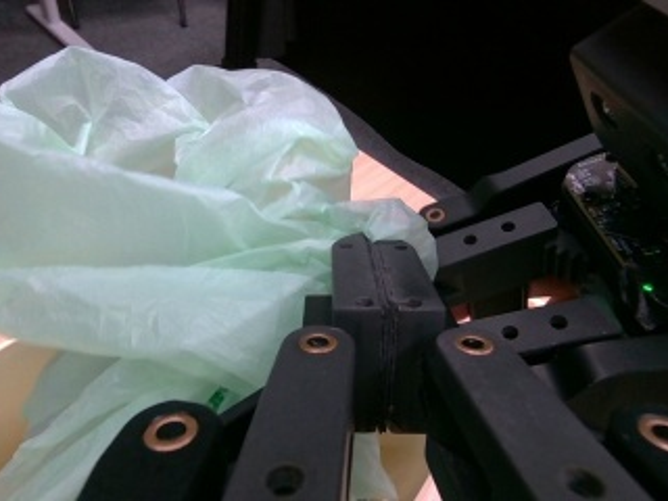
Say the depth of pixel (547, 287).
0.131m.

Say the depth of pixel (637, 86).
0.093m.

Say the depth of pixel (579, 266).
0.118m.

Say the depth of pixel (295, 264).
0.105m.

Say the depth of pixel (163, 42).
1.862m.

